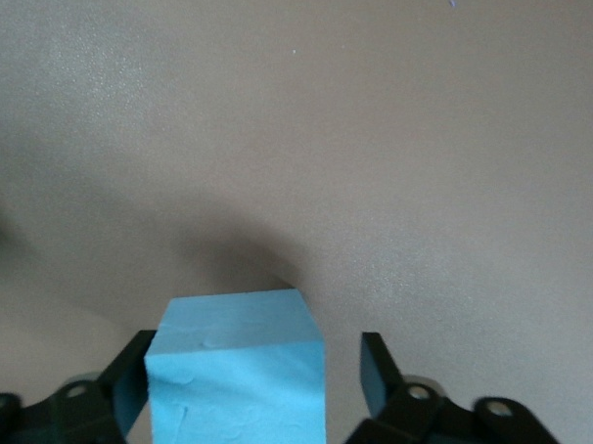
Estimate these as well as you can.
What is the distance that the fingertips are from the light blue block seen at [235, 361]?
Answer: I'd put it at 40 mm.
